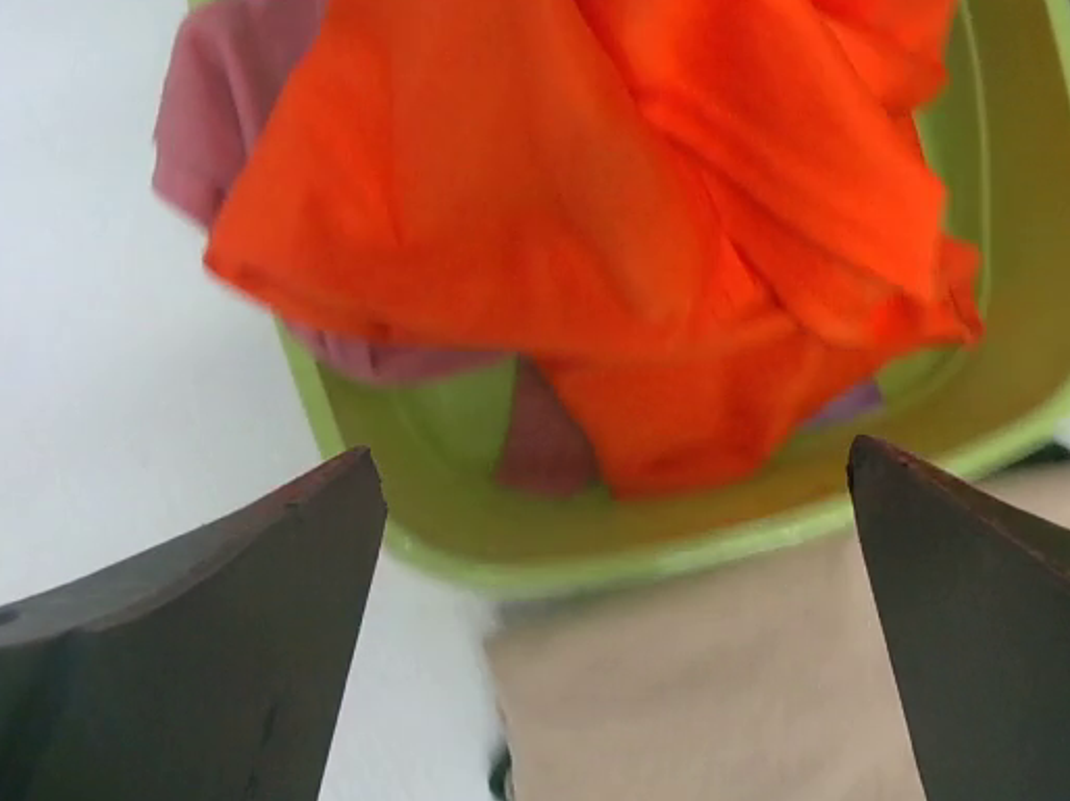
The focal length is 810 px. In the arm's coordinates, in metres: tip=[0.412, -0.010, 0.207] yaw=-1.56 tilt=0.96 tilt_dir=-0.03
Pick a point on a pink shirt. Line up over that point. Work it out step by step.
Pink shirt: pixel (215, 102)
Spot straight below the gripper: (601, 444)
Gap right in the picture ≈ -0.118 m
Gap up in the picture ≈ 0.104 m
Picture right, in the arm's axes = (cos(yaw), sin(yaw)) = (cos(-1.56), sin(-1.56)) = (0.011, -1.000)
Picture up, in the arm's axes = (-sin(yaw), cos(yaw)) = (1.000, 0.011)
Move = gap right × picture right + gap up × picture up = -0.118 × (0.011, -1.000) + 0.104 × (1.000, 0.011) = (0.103, 0.119) m
Goal = tip + move = (0.412, -0.010) + (0.103, 0.119) = (0.515, 0.109) m
Length of the move = √(0.103² + 0.119²) = 0.157 m
Lined up before moving (within 0.02 m)? 0.157 ≥ 0.02, so no
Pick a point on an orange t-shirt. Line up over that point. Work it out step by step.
Orange t-shirt: pixel (642, 123)
Spot straight below the gripper: (601, 444)
Gap right in the picture ≈ 0.009 m
Gap up in the picture ≈ 0.087 m
Picture right, in the arm's axes = (cos(yaw), sin(yaw)) = (cos(-1.56), sin(-1.56)) = (0.011, -1.000)
Picture up, in the arm's axes = (-sin(yaw), cos(yaw)) = (1.000, 0.011)
Move = gap right × picture right + gap up × picture up = 0.009 × (0.011, -1.000) + 0.087 × (1.000, 0.011) = (0.087, -0.008) m
Goal = tip + move = (0.412, -0.010) + (0.087, -0.008) = (0.499, -0.018) m
Length of the move = √(0.087² + (-0.008)²) = 0.087 m
Lined up before moving (within 0.02 m)? 0.087 ≥ 0.02, so no
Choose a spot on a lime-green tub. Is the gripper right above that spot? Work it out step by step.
Lime-green tub: pixel (1054, 300)
Spot straight below the gripper: (601, 444)
Gap right in the picture ≈ 0.165 m
Gap up in the picture ≈ 0.052 m
Picture right, in the arm's axes = (cos(yaw), sin(yaw)) = (cos(-1.56), sin(-1.56)) = (0.011, -1.000)
Picture up, in the arm's axes = (-sin(yaw), cos(yaw)) = (1.000, 0.011)
Move = gap right × picture right + gap up × picture up = 0.165 × (0.011, -1.000) + 0.052 × (1.000, 0.011) = (0.054, -0.164) m
Goal = tip + move = (0.412, -0.010) + (0.054, -0.164) = (0.466, -0.174) m
Length of the move = √(0.054² + (-0.164)²) = 0.173 m
Lined up (within 0.02 m)? 0.173 ≥ 0.02, so no
